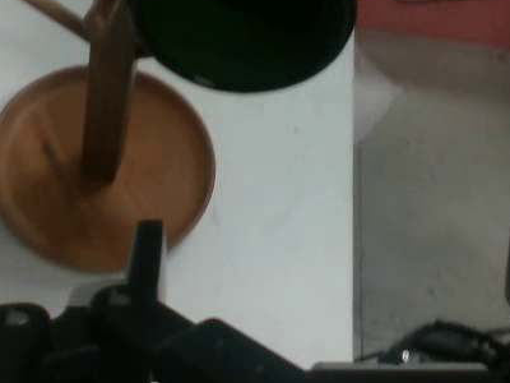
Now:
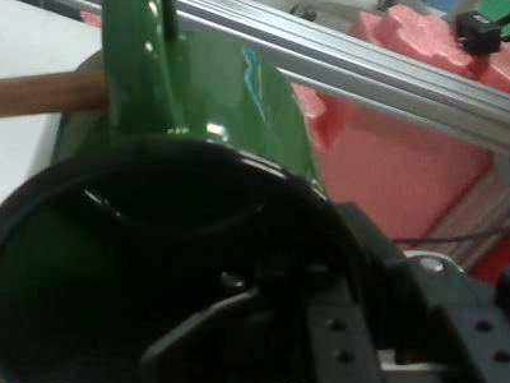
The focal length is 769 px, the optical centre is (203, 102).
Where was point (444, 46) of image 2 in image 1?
out of view
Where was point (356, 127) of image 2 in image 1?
out of view
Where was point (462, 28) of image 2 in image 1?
out of view
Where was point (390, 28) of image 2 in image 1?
out of view
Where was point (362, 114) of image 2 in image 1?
out of view
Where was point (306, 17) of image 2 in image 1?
out of view
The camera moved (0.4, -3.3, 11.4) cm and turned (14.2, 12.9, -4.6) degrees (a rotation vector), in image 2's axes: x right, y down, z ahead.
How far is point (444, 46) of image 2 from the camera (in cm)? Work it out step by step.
Match in image 1: out of view, so can't triangulate
Estimated depth ≈ 117.8 cm
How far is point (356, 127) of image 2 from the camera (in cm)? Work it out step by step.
Match in image 1: out of view, so can't triangulate
Estimated depth ≈ 118.9 cm
